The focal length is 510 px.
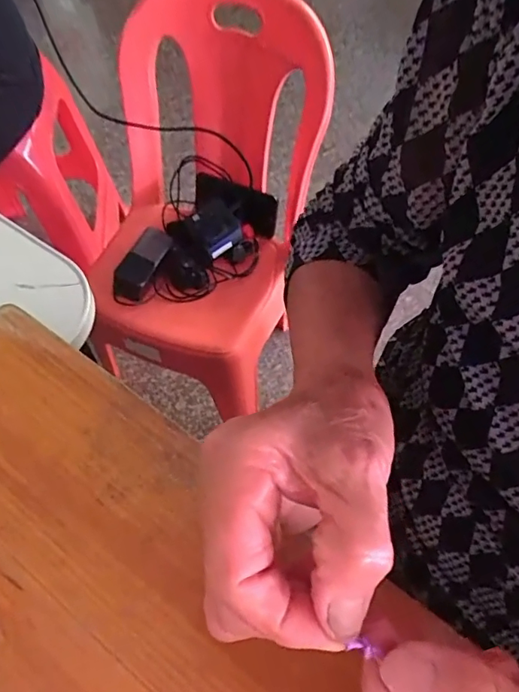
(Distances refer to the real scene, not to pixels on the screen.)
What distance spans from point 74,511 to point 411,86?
0.263 meters

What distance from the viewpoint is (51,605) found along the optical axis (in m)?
0.219

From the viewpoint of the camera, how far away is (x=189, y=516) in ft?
0.801

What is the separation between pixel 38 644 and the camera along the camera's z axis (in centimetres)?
21.1

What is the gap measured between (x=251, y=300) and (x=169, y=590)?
0.682m

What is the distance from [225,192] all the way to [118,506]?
77.7cm

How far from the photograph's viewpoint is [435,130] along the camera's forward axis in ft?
0.821

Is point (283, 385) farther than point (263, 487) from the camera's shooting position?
Yes

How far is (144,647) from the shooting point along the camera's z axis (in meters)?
0.211

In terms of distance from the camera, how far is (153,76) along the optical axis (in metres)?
0.919

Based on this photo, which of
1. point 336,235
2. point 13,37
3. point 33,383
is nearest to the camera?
point 33,383

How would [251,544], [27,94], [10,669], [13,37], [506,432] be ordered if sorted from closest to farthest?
[251,544] → [10,669] → [506,432] → [13,37] → [27,94]

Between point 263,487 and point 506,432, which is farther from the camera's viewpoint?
point 506,432

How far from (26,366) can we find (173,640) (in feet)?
0.562

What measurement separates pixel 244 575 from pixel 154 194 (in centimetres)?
91.3

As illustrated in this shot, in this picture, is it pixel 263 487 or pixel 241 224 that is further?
pixel 241 224

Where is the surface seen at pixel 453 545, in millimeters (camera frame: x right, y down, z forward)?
(123, 126, 311)

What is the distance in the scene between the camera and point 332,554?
151 mm

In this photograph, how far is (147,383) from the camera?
1168 mm

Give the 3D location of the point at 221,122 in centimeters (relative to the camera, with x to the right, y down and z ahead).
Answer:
(-6.3, -37.2, 86.9)

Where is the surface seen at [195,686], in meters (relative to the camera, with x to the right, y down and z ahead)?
(-0.027, 0.141, 0.203)

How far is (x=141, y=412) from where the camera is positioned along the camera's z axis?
0.922 ft

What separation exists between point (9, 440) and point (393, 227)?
0.244 meters
